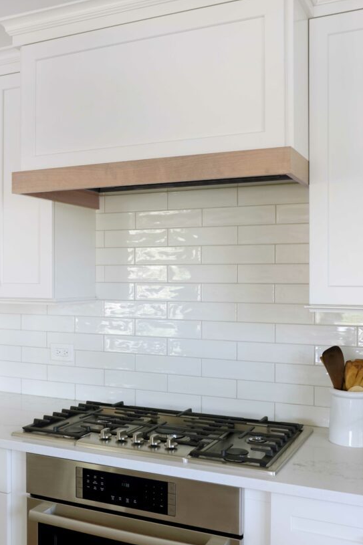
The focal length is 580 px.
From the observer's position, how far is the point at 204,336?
241 cm

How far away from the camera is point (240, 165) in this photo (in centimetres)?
178

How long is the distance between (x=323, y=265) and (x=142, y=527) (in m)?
1.02

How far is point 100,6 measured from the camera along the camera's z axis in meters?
2.00

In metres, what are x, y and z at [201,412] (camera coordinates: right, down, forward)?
(0.08, 0.58, 2.42)

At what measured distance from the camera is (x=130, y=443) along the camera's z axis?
1.97 m

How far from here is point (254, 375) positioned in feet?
7.62

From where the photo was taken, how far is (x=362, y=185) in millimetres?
1872

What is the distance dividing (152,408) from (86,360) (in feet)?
1.37

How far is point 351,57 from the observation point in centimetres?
189

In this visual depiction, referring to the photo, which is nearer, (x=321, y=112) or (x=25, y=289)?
(x=321, y=112)

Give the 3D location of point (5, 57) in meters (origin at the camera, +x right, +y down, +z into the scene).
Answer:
(-0.74, -0.90, 2.43)

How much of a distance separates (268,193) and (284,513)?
1174 millimetres

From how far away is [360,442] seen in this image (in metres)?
1.97

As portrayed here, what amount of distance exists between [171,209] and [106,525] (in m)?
1.25

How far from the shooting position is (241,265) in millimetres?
2345

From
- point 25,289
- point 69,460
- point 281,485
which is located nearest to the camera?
point 281,485

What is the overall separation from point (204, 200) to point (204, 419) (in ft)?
2.88

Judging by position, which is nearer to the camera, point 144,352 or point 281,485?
point 281,485

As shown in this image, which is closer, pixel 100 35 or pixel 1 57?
pixel 100 35

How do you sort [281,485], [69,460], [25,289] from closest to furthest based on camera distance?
[281,485] < [69,460] < [25,289]

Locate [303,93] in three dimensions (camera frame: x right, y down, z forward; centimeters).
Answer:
(39, -58, 190)

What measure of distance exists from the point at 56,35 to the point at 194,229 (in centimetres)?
91
